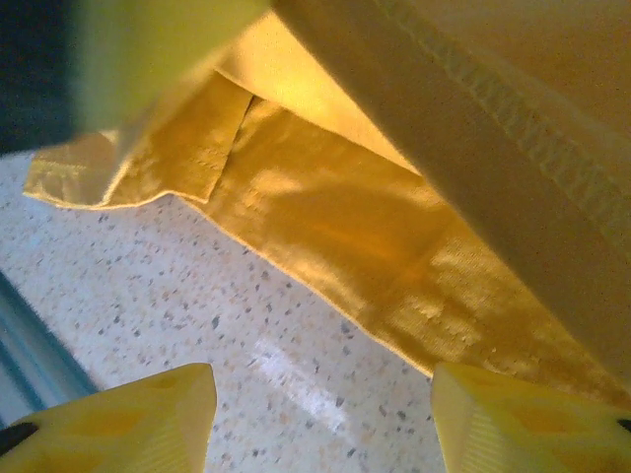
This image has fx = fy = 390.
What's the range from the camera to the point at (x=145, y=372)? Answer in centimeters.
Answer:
The scene depth at the point at (x=145, y=372) is 17.2 cm.
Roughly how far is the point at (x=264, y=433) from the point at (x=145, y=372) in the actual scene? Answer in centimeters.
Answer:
In the real scene, the point at (x=264, y=433) and the point at (x=145, y=372) are separated by 6.7 cm, point to point.
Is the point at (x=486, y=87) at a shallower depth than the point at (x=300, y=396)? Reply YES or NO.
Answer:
YES.
